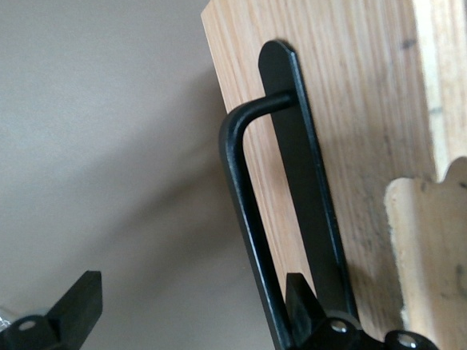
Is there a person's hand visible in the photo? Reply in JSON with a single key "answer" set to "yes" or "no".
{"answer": "no"}

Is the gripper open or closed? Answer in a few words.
It is open.

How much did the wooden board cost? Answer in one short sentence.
The photo can't show what the board cost, so I can't tell.

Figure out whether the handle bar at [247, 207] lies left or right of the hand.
Right

